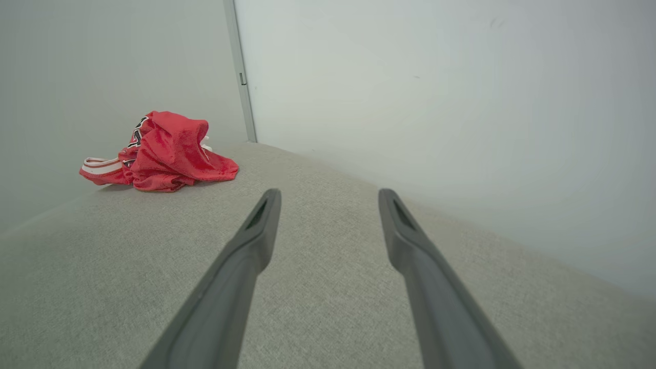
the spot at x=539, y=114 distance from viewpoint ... 368 millimeters
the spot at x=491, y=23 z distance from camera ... 366 millimeters
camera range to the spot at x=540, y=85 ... 355 millimeters
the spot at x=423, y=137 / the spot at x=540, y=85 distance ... 195 millimeters
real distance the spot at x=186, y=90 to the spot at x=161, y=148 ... 383 millimeters
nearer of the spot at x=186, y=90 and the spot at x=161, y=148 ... the spot at x=161, y=148
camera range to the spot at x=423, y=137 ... 498 millimeters
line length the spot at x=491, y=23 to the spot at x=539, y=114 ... 156 millimeters
